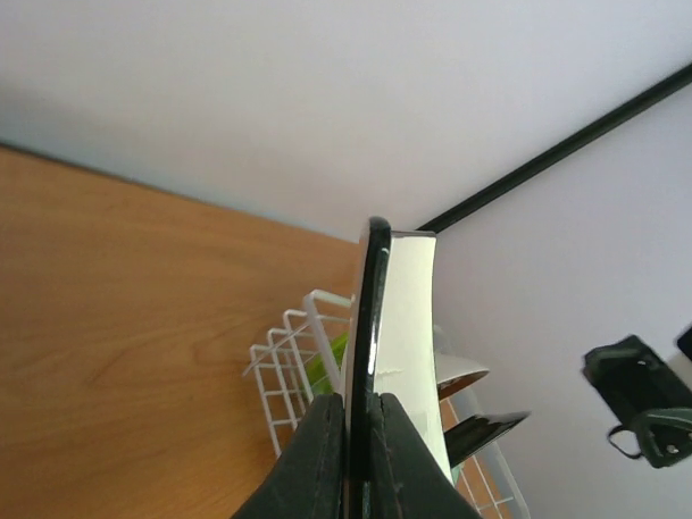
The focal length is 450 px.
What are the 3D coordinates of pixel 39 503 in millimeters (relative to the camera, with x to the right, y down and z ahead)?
(-180, 143, 259)

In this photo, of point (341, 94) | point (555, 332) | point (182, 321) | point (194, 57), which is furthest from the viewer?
point (555, 332)

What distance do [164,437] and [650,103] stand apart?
1107 millimetres

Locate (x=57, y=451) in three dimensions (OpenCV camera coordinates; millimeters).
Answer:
(-184, 123, 281)

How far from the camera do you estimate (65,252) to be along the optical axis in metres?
0.361

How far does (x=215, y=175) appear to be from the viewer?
553 millimetres

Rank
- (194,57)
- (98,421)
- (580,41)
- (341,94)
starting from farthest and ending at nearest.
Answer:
(580,41), (341,94), (194,57), (98,421)

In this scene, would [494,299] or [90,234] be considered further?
[494,299]

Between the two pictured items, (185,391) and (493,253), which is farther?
(493,253)

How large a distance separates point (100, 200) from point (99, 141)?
0.059 m

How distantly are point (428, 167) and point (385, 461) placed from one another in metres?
0.771

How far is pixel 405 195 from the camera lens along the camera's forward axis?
86.8 cm

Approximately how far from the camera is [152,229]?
46.5cm

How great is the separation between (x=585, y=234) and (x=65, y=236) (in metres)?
0.969

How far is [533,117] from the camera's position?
2.609ft

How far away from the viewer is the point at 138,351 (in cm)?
37.0

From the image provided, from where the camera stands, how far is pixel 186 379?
1.310 ft

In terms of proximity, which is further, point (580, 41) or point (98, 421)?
point (580, 41)

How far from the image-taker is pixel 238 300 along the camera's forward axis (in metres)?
0.525

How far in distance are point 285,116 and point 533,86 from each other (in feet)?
1.385

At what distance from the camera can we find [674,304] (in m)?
0.879

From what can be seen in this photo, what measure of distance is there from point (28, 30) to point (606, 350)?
1.774 feet

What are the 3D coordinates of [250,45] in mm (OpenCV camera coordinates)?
(-87, -196, 405)
